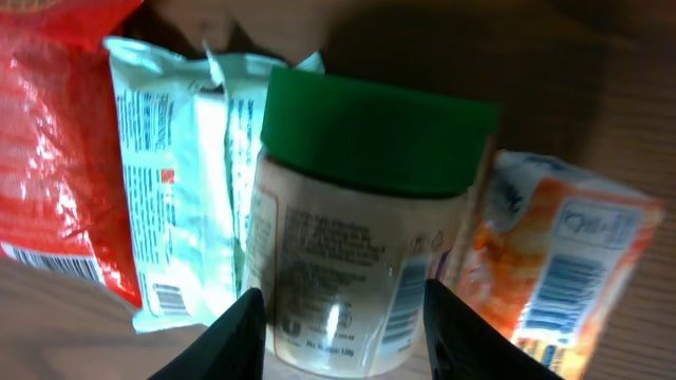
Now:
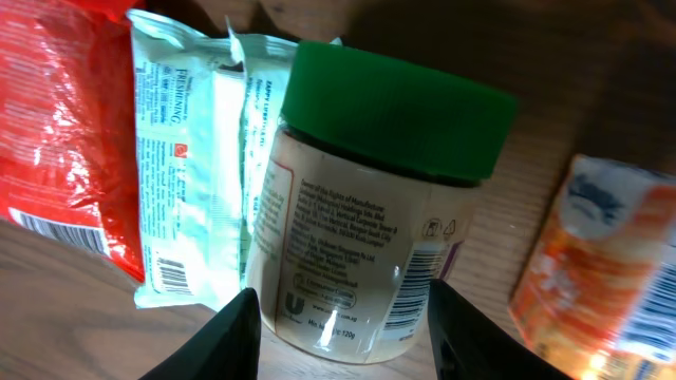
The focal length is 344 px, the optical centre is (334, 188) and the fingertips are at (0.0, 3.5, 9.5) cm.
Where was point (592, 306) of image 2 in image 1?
[500, 297]
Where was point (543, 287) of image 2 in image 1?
[470, 281]
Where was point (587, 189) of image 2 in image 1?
[502, 183]
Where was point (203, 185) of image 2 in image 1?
[193, 208]
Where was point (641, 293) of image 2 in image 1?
[536, 282]
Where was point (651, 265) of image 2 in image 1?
[542, 255]
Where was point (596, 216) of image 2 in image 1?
[506, 210]
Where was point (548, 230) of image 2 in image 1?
[477, 225]
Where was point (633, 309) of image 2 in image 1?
[530, 298]
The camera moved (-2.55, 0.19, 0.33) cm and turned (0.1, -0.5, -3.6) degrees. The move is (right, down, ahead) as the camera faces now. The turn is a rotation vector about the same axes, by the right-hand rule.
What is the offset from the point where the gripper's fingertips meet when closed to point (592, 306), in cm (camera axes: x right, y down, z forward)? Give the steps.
Same point in image 1: (500, 297)
Lens distortion: small
Corrected for the turn = (500, 297) rotated by (-0.1, 0.5, 3.6) degrees = (497, 308)
Disparity in x = 497 - 592 = -95 px
Pixels from centre = 497 - 334 = 163 px
Depth = (focal length * move right - pixels from centre * move ahead) / disparity = (344 * (-2.55) - 163 * 0.33) / (-95) = (-877.2 - 53.79) / (-95) = -930.99 / (-95) = 9.8 cm
Right of the camera = (x - centre x) * depth / focal length = (592 - 334) * 9.8 / 344 = 7.4 cm
Down from the camera = (y - centre y) * depth / focal length = (306 - 188) * 9.8 / 344 = 3.4 cm
Offset = (right, down, depth) - fingertips = (7.4, 3.4, 9.8) - (0.0, 3.5, 9.5) = (7.4, -0.1, 0.3) cm
Between the fingers? no
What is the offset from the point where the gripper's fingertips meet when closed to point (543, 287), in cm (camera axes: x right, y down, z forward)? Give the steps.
Same point in image 1: (470, 281)
Lens distortion: small
Corrected for the turn = (470, 281) rotated by (-0.1, 0.5, 3.6) degrees = (467, 290)
Disparity in x = 467 - 543 = -76 px
Pixels from centre = 467 - 334 = 133 px
Depth = (focal length * move right - pixels from centre * move ahead) / disparity = (344 * (-2.55) - 133 * 0.33) / (-76) = (-877.2 - 43.89) / (-76) = -921.09 / (-76) = 12.1 cm
Right of the camera = (x - centre x) * depth / focal length = (543 - 334) * 12.1 / 344 = 7.4 cm
Down from the camera = (y - centre y) * depth / focal length = (287 - 188) * 12.1 / 344 = 3.5 cm
Offset = (right, down, depth) - fingertips = (7.4, 3.5, 12.1) - (0.0, 3.5, 9.5) = (7.4, 0.0, 2.6) cm
Between the fingers? no
